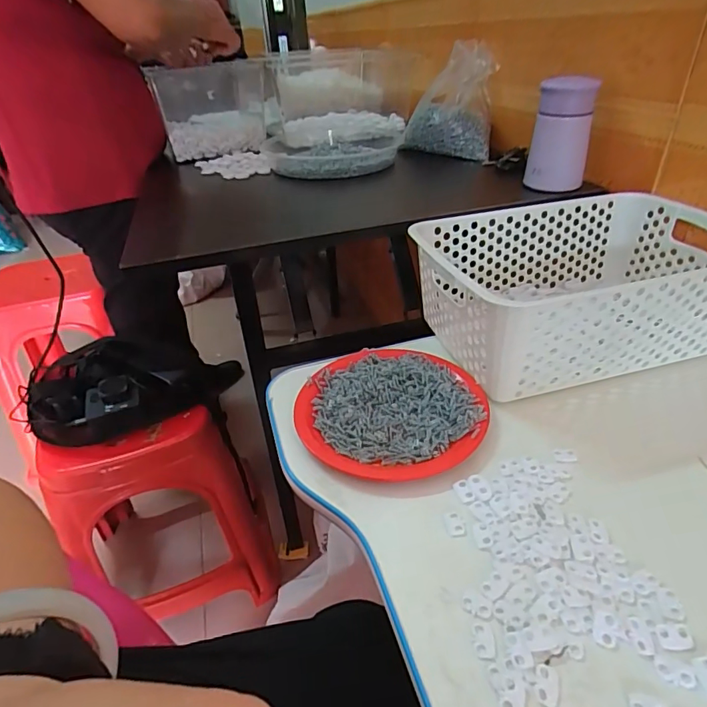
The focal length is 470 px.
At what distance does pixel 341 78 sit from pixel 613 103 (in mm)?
794

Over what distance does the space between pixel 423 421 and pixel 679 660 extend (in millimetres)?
217

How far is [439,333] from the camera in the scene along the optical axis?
0.503 metres

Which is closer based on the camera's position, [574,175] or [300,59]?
[574,175]

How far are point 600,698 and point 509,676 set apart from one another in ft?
0.145

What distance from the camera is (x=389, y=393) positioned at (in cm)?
42.9

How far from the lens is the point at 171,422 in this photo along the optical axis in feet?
2.422

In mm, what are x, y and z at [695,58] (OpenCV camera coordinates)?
(332, -286, 446)

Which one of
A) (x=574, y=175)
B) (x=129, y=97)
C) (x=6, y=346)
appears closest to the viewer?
(x=574, y=175)

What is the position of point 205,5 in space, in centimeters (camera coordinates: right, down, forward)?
(-25.4, -60.0, 79.7)

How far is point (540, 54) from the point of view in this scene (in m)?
0.649

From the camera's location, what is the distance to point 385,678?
387 millimetres

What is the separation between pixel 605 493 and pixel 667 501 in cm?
4.0

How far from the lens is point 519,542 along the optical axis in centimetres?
30.8

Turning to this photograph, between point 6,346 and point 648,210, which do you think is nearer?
point 648,210

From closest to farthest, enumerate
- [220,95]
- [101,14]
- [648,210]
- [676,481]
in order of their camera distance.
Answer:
[676,481] < [648,210] < [101,14] < [220,95]

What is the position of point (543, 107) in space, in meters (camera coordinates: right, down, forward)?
(0.224, -0.290, 0.544)

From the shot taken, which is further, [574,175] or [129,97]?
[129,97]

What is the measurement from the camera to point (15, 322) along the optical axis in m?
1.058

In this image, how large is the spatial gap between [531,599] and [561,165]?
0.506 metres

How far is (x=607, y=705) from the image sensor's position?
0.236 m

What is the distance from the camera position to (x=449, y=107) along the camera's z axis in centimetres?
77.1

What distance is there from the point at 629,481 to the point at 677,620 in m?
0.100
